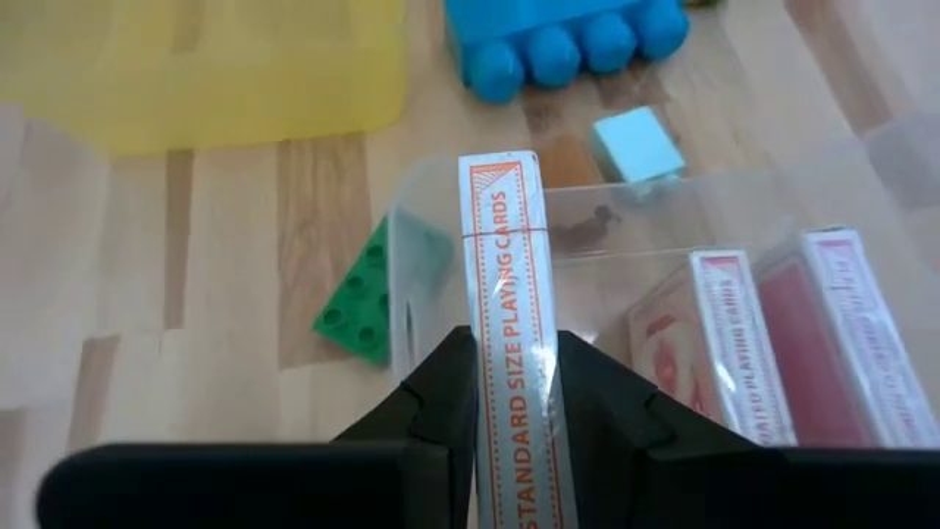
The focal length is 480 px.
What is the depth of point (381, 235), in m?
0.213
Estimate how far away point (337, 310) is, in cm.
20.0
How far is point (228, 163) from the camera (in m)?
0.248
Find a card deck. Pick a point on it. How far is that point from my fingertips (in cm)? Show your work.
Where the fingertips would meet: pixel (516, 347), depth ≈ 10.9 cm
Card deck: pixel (504, 324), depth ≈ 9.5 cm
Ahead = object depth - fingertip depth = 9.5 - 10.9 = -1.4 cm
Right of the fingertips ≈ -0.4 cm
Down from the fingertips ≈ -0.7 cm
Distance = sqrt(ahead^2 + right^2 + down^2) = sqrt((-1.4)^2 + (-0.4)^2 + (-0.7)^2) = 1.6 cm
